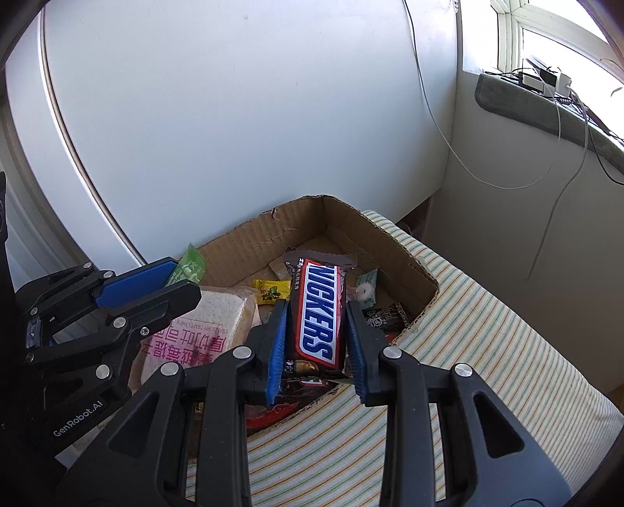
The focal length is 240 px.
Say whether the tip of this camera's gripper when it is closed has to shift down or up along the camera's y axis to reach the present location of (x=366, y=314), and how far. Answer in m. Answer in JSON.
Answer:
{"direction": "down", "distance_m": 0.022}

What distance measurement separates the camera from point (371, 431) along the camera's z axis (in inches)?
5.55

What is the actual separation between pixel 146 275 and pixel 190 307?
1.31 inches

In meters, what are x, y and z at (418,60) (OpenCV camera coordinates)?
(0.161, -0.285, 0.259)

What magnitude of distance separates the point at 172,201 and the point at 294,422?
0.697 ft

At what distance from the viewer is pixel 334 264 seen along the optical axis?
0.422 feet

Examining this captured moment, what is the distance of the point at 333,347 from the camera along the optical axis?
0.303ft

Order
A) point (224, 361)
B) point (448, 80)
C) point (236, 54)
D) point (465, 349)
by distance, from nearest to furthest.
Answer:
point (224, 361) → point (236, 54) → point (465, 349) → point (448, 80)

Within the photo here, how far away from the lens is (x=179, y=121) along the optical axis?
5.93 inches

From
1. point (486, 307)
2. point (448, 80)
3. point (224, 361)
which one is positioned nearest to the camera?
point (224, 361)

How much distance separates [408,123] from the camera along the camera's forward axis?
0.330 m

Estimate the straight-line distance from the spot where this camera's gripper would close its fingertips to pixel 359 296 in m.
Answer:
0.093

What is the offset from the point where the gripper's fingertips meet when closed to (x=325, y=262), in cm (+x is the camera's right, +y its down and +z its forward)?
(0.6, -2.8, -0.2)

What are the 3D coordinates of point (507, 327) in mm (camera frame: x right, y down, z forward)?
(196, 81, 173)

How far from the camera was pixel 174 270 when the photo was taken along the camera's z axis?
123mm

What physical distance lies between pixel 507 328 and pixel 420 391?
0.206 meters

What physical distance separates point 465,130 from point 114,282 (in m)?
0.606

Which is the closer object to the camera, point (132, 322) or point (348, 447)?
point (132, 322)

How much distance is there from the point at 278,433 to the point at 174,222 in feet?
0.667

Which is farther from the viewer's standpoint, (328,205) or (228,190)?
(328,205)

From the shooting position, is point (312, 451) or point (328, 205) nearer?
point (312, 451)

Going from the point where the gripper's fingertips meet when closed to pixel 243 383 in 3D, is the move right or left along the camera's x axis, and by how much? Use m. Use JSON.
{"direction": "left", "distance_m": 0.023}

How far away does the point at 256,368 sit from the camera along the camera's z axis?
0.237ft

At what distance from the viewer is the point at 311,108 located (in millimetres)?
221

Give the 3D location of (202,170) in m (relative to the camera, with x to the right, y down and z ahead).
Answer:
(-0.098, -0.067, 0.188)

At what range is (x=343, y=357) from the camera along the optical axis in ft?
0.303

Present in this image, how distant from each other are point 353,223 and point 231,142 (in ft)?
0.456
